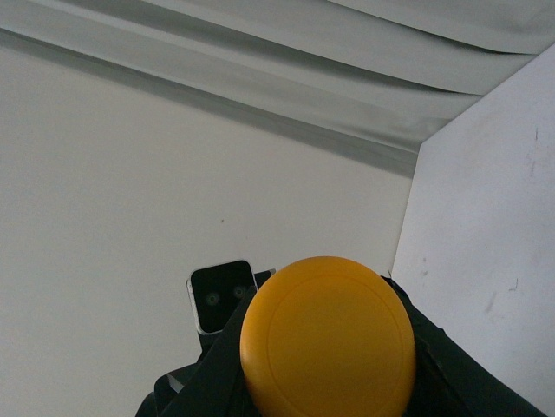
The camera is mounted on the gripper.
Operator: How far off is point (x=128, y=48) from whoever took this picture?
Robot: roughly 0.717 m
Operator: Looking at this photo, is point (x=381, y=233) or point (x=467, y=261) farther from where the picture was taken?
Robot: point (x=381, y=233)
Operator: Estimate the camera's range to point (x=294, y=164).
Robot: roughly 0.850 m
Operator: What's the camera's distance to point (x=25, y=271)?
Robot: roughly 0.792 m
Operator: Report the depth value at point (x=449, y=314).
Robot: roughly 0.551 m
Operator: Could you estimate how far point (x=447, y=61) is from the camera?
Robot: roughly 0.543 m
